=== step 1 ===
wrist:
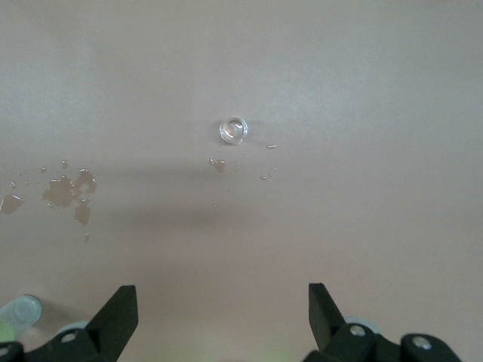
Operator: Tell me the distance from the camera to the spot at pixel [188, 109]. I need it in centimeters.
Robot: 58.9cm
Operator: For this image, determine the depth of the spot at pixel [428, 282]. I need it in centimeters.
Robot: 65.0cm
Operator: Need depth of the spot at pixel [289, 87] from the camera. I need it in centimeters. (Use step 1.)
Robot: 58.1cm
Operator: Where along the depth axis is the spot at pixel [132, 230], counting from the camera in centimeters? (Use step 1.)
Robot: 63.5cm
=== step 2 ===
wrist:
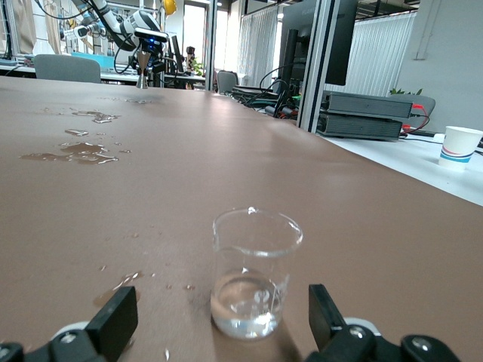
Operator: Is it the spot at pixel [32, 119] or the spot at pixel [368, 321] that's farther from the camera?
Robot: the spot at pixel [32, 119]
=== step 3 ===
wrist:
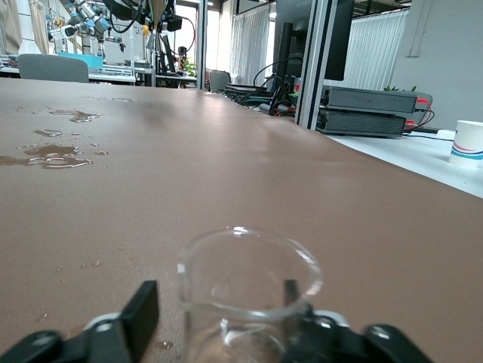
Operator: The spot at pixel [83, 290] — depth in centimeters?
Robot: 16.7cm
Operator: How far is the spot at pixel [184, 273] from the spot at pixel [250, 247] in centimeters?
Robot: 5.4cm
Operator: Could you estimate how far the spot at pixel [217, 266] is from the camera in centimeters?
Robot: 19.2cm
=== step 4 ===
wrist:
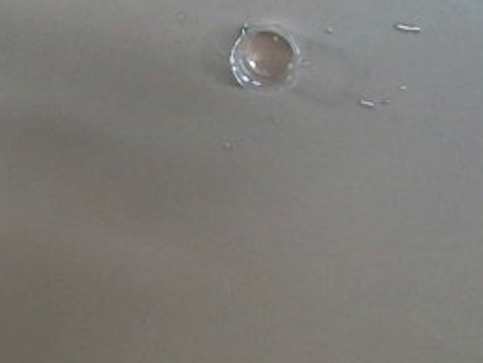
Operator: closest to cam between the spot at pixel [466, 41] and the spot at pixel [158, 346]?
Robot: the spot at pixel [466, 41]
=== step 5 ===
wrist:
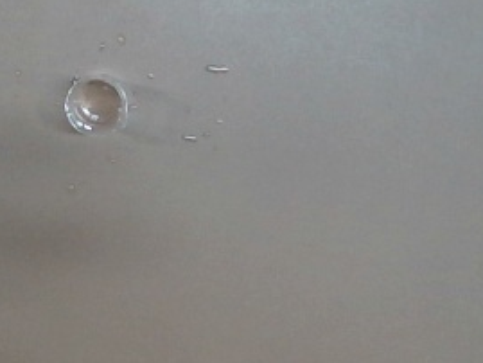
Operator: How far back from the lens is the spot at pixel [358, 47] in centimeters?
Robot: 64.0cm
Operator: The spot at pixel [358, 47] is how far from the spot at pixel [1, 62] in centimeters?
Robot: 32.0cm
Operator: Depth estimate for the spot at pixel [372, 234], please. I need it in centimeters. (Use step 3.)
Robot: 26.0cm
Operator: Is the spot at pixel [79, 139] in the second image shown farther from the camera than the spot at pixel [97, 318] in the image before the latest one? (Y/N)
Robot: N
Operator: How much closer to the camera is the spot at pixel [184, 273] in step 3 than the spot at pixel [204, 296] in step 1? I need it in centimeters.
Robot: 47.3cm
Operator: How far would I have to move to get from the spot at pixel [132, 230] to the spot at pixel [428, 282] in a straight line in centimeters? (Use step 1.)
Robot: 67.0cm
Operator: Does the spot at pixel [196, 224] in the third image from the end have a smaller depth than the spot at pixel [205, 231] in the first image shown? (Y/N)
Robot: Y
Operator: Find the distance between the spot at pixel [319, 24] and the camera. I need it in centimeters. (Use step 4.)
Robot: 57.4cm
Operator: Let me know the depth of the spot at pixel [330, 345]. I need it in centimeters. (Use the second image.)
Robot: 9.6cm
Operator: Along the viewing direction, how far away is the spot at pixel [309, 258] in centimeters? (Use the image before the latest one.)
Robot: 62.7cm
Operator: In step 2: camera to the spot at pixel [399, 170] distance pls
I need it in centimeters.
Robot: 57.0cm
